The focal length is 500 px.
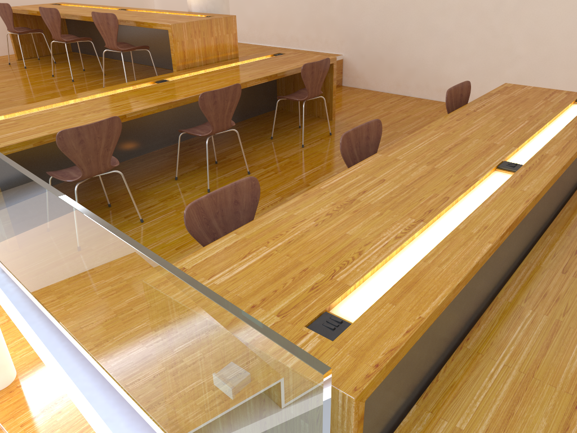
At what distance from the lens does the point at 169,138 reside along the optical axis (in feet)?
14.4

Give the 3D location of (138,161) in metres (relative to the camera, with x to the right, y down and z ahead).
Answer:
(-1.22, -0.45, 4.09)

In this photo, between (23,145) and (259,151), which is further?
(259,151)

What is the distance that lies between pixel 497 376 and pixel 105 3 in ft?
25.1

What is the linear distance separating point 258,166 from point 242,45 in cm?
353

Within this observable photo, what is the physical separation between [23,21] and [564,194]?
6.31 metres

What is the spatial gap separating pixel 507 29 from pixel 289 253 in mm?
4288

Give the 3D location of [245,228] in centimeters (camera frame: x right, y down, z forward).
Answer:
(-16, 4, 181)

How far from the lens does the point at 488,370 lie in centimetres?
159

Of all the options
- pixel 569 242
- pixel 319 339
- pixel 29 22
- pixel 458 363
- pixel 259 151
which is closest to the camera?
pixel 319 339

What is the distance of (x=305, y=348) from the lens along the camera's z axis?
1249mm

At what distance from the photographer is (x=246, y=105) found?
502 cm

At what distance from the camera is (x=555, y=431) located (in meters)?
1.39

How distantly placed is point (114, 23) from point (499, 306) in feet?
12.7

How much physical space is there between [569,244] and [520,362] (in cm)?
89

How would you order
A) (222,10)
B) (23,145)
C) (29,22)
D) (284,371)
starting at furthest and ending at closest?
1. (29,22)
2. (222,10)
3. (23,145)
4. (284,371)

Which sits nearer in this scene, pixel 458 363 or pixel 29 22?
pixel 458 363

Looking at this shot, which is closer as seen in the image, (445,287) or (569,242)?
(445,287)

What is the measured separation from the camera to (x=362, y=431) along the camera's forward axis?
120 cm

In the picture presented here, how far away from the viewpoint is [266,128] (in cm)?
480

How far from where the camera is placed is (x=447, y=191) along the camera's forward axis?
2048 millimetres

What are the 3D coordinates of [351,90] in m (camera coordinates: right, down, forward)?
(0.77, -1.52, 6.05)

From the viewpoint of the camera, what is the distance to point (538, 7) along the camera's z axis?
4601 millimetres
